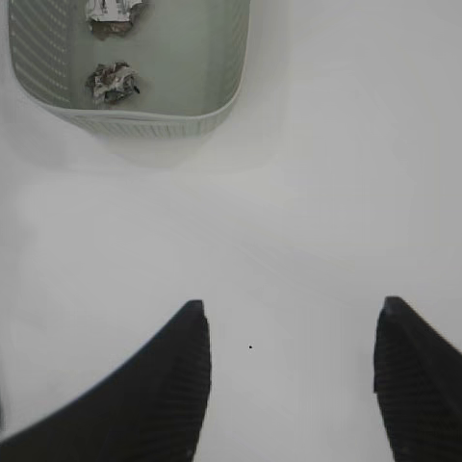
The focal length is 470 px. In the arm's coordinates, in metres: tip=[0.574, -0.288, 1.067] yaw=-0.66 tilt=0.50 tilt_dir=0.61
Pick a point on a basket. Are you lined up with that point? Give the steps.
Basket: pixel (185, 45)
Spot straight below the gripper: (231, 258)
Gap right in the picture ≈ -0.039 m
Gap up in the picture ≈ 0.186 m
Picture right, in the arm's axes = (cos(yaw), sin(yaw)) = (cos(-0.66), sin(-0.66)) = (0.790, -0.613)
Picture up, in the arm's axes = (-sin(yaw), cos(yaw)) = (0.613, 0.790)
Move = gap right × picture right + gap up × picture up = -0.039 × (0.790, -0.613) + 0.186 × (0.613, 0.790) = (0.083, 0.171) m
New position = tip + move = (0.574, -0.288) + (0.083, 0.171) = (0.657, -0.117) m
Distance to move = √(0.083² + 0.171²) = 0.190 m
Lined up (within 0.02 m)? 0.190 ≥ 0.02, so no
